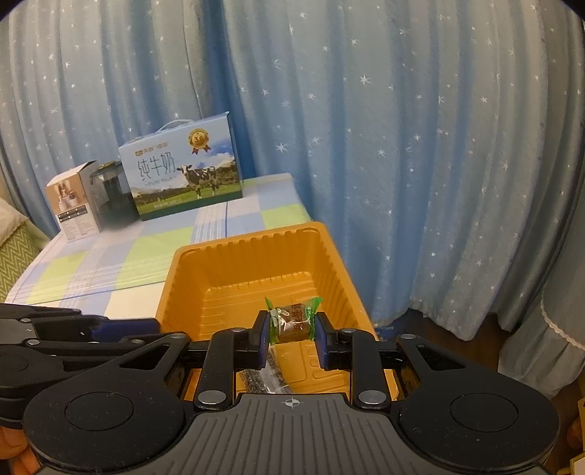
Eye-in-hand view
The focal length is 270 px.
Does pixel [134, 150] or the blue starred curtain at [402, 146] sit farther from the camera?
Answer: the blue starred curtain at [402, 146]
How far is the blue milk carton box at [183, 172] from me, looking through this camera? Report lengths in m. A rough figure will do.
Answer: approximately 0.59 m
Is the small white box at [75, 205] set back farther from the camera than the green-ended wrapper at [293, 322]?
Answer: yes
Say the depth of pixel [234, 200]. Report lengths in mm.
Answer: approximately 649 mm
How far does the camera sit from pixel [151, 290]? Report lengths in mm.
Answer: approximately 408 mm
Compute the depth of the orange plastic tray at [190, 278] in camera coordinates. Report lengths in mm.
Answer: approximately 366 mm
